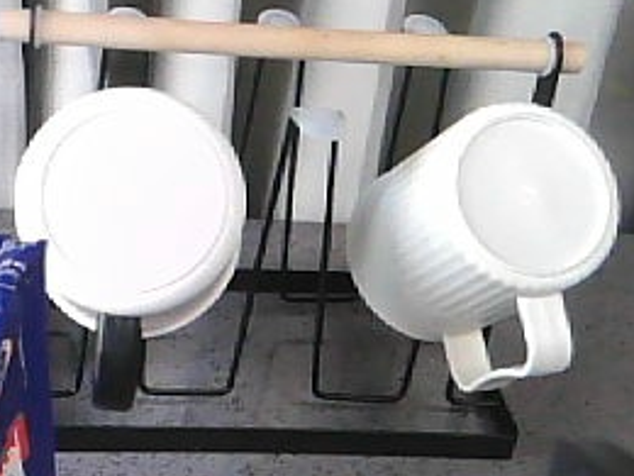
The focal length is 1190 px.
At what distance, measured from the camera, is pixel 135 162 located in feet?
1.425

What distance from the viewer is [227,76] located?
2.097ft

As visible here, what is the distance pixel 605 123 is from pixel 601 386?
212 millimetres

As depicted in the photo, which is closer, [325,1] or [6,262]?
[6,262]

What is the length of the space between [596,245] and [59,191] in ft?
0.660

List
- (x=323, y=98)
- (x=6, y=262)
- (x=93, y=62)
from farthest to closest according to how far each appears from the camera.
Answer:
(x=323, y=98) → (x=93, y=62) → (x=6, y=262)

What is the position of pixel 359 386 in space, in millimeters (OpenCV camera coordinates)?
(20, 71, 577)

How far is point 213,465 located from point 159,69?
0.771 ft

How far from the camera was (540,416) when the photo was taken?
0.584 meters

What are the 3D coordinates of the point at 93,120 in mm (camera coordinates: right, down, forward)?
(-82, -43, 436)

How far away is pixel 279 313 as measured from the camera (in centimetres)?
61.9

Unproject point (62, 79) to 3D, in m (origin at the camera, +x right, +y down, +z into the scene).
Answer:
(-0.138, -0.086, 0.637)

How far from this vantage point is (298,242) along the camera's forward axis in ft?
2.211

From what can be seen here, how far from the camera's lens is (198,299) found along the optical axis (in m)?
0.460

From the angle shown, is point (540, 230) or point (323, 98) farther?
point (323, 98)

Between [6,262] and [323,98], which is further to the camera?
[323,98]

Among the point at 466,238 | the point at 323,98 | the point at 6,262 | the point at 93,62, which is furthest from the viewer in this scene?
the point at 323,98

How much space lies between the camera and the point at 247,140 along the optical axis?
68.6 cm

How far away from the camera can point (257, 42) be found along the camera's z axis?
1.610 feet

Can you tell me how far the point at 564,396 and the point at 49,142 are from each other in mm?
297

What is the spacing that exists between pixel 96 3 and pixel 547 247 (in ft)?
0.924

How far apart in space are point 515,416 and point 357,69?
0.677ft

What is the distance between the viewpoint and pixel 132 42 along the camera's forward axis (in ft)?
1.577
